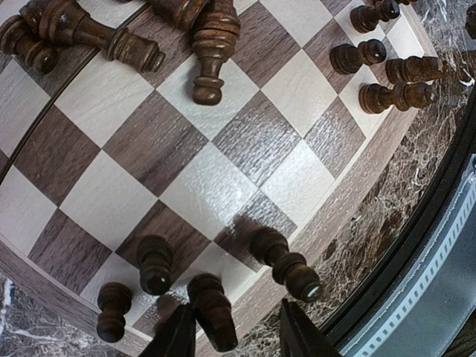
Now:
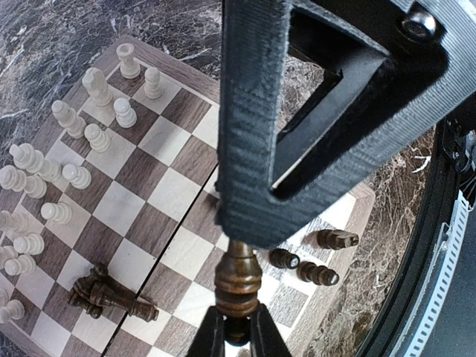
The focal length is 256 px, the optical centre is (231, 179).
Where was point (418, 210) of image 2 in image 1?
[459, 122]
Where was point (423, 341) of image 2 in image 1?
[428, 280]
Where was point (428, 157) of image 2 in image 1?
[473, 79]
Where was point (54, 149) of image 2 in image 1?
out of view
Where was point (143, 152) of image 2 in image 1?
out of view
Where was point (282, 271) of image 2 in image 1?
[344, 80]
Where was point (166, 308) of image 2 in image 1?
[149, 74]
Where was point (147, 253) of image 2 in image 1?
out of view
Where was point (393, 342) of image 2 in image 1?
[407, 267]
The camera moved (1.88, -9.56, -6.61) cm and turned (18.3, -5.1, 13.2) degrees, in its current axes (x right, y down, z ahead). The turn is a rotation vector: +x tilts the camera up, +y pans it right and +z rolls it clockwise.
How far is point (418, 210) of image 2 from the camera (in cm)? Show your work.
In image 1: (459, 122)
Lens distortion: too large to triangulate
Estimated depth ≈ 25.9 cm
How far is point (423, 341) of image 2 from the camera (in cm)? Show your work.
In image 1: (428, 280)
Lens distortion: too large to triangulate
Estimated depth ≈ 22.5 cm
